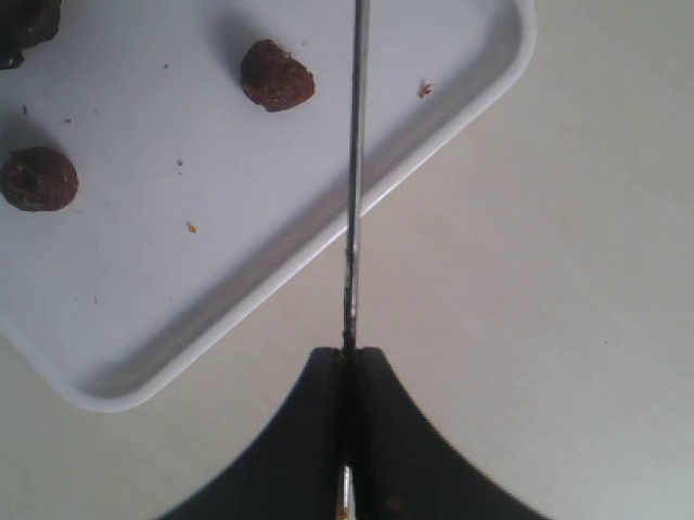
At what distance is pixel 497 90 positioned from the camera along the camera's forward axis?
23.3 cm

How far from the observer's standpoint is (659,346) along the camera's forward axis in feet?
0.787

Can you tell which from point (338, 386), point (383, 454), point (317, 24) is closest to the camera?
point (383, 454)

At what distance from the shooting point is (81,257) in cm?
23.9

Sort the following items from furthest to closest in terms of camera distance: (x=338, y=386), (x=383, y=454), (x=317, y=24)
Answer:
(x=317, y=24), (x=338, y=386), (x=383, y=454)

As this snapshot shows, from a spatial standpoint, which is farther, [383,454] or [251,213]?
[251,213]

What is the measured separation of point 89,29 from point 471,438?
0.246 m

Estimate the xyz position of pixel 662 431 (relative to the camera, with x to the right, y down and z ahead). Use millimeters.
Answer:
(142, 86, 242)

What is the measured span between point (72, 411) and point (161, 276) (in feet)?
0.243

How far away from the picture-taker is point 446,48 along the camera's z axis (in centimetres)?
23.2

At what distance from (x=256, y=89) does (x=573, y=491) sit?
0.736 feet

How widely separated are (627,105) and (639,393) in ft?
0.419

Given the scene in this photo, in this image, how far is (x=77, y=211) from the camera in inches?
9.37

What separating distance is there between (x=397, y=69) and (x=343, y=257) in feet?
0.280

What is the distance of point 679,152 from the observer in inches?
9.27

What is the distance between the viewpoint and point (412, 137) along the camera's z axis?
0.234m

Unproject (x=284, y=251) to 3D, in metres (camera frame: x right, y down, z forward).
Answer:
(-0.027, 0.005, 0.236)

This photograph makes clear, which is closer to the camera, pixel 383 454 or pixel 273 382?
pixel 383 454

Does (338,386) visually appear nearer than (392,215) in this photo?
Yes

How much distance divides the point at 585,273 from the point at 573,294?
0.034ft

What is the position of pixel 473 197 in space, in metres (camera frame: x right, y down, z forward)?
(0.057, -0.019, 0.237)

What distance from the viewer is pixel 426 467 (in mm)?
72

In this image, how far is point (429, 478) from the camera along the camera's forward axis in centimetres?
7.0
